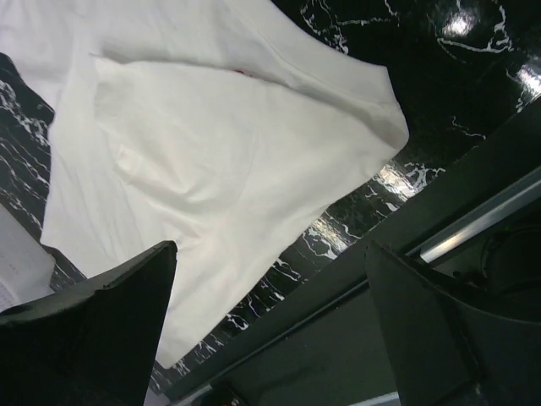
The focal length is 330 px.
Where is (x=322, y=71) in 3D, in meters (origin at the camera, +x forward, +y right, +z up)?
(0.249, 0.037, 0.102)

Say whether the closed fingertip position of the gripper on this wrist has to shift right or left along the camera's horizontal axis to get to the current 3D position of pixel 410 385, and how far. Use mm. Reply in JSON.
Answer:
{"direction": "right", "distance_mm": 45}

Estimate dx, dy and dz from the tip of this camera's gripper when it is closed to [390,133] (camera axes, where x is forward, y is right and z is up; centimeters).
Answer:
(9.3, 8.7, 7.3)

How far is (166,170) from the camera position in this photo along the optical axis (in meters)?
0.385

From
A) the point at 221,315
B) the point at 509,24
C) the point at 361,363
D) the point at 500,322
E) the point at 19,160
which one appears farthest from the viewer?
the point at 19,160

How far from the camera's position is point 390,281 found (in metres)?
0.121

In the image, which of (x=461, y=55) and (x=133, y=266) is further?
(x=461, y=55)

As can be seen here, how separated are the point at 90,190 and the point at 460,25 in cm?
50.3

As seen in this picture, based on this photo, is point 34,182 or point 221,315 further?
point 34,182

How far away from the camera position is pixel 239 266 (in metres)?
0.403

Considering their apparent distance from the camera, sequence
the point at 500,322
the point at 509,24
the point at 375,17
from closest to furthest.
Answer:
the point at 500,322
the point at 509,24
the point at 375,17

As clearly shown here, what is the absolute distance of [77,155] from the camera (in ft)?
1.540

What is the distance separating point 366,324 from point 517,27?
28.3cm

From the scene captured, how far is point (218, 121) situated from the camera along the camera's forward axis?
1.045 ft

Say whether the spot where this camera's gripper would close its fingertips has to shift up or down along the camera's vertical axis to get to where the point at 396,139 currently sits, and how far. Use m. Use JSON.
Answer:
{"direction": "up", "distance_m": 0.068}

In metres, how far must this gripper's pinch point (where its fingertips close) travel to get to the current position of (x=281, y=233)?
0.195

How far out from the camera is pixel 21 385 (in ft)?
0.202

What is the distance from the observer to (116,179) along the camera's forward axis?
0.453m

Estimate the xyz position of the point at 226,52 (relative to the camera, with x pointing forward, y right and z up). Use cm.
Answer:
(27.8, -4.0, 13.0)

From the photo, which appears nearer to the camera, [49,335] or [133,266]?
[49,335]

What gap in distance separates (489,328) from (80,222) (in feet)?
2.069

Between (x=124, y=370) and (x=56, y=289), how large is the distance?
0.874 m

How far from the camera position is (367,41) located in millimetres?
226

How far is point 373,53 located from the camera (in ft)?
0.748

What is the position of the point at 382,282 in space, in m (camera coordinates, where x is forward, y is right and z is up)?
(0.129, 0.042, -0.030)

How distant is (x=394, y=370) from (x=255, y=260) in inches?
10.74

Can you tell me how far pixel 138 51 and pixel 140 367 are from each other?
12.26 inches
